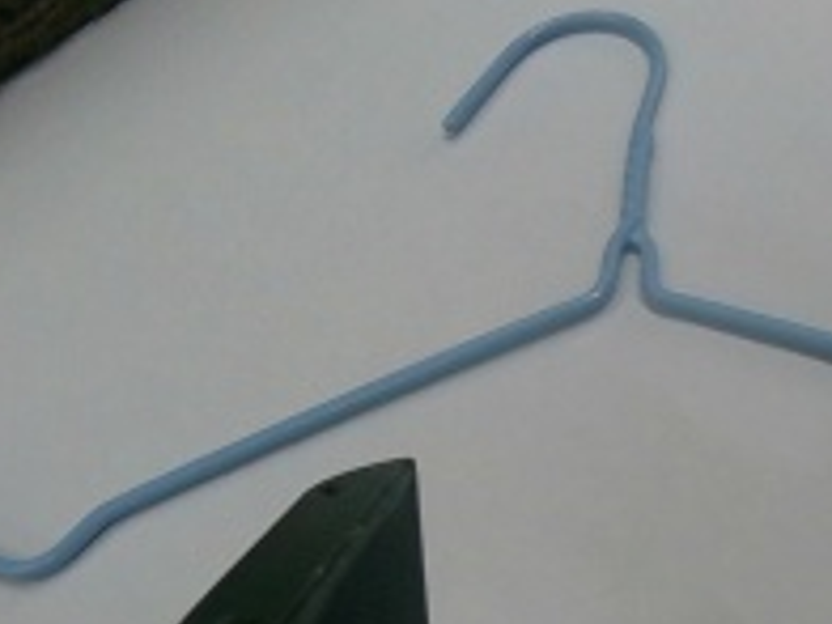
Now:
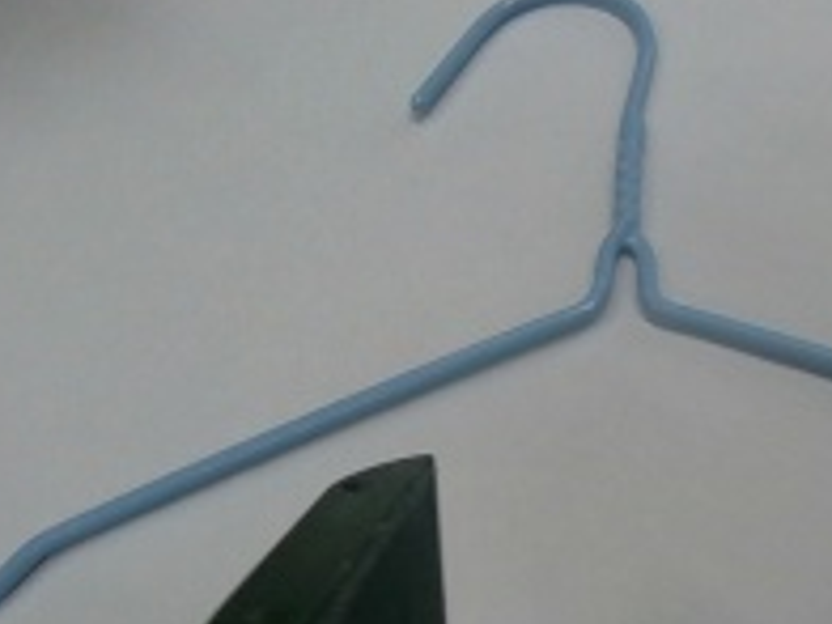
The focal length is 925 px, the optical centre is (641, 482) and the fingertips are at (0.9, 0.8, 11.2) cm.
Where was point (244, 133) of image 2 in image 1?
[297, 155]
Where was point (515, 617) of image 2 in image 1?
[516, 578]
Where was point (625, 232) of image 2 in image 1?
[630, 230]
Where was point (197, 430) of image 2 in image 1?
[244, 414]
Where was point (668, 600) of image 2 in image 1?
[659, 561]
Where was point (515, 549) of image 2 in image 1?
[519, 516]
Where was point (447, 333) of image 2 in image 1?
[467, 323]
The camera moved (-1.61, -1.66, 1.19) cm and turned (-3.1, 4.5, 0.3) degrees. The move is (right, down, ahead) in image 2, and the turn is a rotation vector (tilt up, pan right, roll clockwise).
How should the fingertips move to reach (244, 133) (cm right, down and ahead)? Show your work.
In image 1: (297, 155)
Lens distortion: small
With the camera's turn undone = (297, 155) rotated by (3.1, -4.5, -0.3) degrees = (201, 87)
Shift in y = 87 - 133 = -46 px
Pixels from centre = 87 - 482 = -395 px
Depth = (focal length * move down - pixels from centre * move ahead) / shift = (925 * (-1.66) - (-395) * 1.19) / (-46) = (-1535.5 - (-470.05)) / (-46) = -1065.45 / (-46) = 23.2 cm
Right of the camera = (x - centre x) * depth / focal length = (244 - 641) * 23.2 / 925 = -10.0 cm
Down from the camera = (y - centre y) * depth / focal length = (133 - 482) * 23.2 / 925 = -8.8 cm
Offset = (right, down, depth) - fingertips = (-10.0, -8.8, 23.2) - (0.9, 0.8, 11.2) = (-10.9, -9.6, 12.0) cm
Between the fingers? no
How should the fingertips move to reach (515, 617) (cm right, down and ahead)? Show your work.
In image 1: (516, 578)
Lens distortion: small
With the camera's turn undone = (516, 578) rotated by (3.1, -4.5, -0.3) degrees = (442, 529)
Shift in y = 529 - 617 = -88 px
Pixels from centre = 529 - 482 = 47 px
Depth = (focal length * move down - pixels from centre * move ahead) / shift = (925 * (-1.66) - 47 * 1.19) / (-88) = (-1535.5 - 55.93) / (-88) = -1591.43 / (-88) = 18.1 cm
Right of the camera = (x - centre x) * depth / focal length = (515 - 641) * 18.1 / 925 = -2.5 cm
Down from the camera = (y - centre y) * depth / focal length = (617 - 482) * 18.1 / 925 = 2.6 cm
Offset = (right, down, depth) - fingertips = (-2.5, 2.6, 18.1) - (0.9, 0.8, 11.2) = (-3.4, 1.8, 6.9) cm
Between the fingers? no
